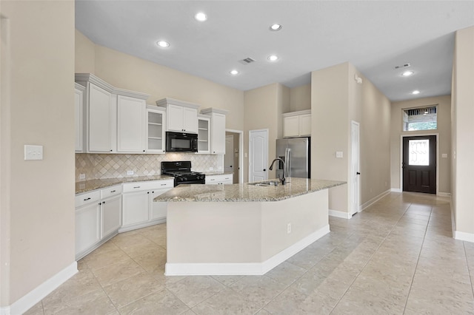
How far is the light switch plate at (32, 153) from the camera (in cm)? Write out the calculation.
Endpoints: (24, 152), (43, 152)
Physical size: about 15.9 cm
Size in the image = 43 - 24 = 19 px
Focal length: about 230 px
Distance = focal length * physical size / size in the image = 230 * 15.9 / 19 = 192.5 cm
